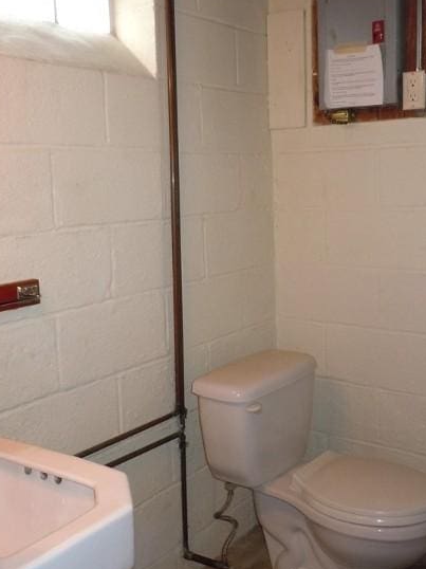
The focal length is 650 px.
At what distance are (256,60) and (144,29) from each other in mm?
557

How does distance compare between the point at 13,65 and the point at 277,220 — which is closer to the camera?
the point at 13,65

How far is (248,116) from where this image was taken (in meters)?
2.39

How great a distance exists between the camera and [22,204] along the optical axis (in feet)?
5.45

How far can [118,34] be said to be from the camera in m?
2.07

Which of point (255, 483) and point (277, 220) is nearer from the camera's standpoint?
point (255, 483)

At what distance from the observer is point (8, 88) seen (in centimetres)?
161

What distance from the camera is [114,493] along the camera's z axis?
1184mm

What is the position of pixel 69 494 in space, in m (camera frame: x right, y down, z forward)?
(-0.27, 0.40, 1.28)

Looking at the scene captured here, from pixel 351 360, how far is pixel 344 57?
1.09 m

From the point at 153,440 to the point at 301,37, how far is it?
5.02 feet

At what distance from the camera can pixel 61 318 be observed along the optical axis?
5.88 feet

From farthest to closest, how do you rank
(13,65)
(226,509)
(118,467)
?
(226,509), (118,467), (13,65)

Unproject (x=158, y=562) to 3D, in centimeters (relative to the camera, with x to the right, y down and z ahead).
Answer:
(-17, 89, 216)

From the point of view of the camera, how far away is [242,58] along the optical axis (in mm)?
2341

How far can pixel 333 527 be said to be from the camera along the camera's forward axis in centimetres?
187

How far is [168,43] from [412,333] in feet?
4.18

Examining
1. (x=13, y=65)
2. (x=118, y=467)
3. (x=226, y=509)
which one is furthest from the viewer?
(x=226, y=509)

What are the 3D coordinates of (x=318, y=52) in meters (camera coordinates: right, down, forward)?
(0.38, -0.83, 2.28)

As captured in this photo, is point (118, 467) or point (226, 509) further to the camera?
point (226, 509)

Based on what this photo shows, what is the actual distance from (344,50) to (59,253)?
1.21 meters

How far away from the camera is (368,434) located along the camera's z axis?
2420 mm

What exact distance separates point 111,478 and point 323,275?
1404 mm
